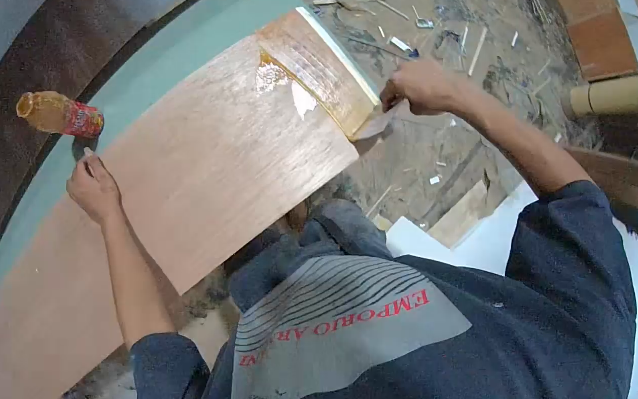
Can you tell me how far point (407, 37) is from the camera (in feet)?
4.626

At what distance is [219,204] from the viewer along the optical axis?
49.7 centimetres

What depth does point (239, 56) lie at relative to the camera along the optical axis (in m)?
0.492

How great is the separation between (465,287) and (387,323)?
81mm

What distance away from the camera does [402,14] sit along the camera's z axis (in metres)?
1.402

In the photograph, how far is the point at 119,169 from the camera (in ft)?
1.601

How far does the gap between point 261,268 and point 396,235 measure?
0.739 meters

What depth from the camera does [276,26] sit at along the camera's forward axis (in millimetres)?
500

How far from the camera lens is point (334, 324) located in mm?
296

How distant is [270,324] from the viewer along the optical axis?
349 millimetres

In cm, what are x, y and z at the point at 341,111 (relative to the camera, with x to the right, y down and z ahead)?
(3.8, -15.2, 52.2)

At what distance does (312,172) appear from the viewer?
52.0cm

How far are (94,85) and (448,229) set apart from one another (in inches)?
64.55

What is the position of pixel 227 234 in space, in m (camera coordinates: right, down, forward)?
(-0.152, 0.057, 0.499)

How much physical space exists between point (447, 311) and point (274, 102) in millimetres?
414

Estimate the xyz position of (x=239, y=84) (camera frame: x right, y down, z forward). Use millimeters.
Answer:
(-134, -197, 494)
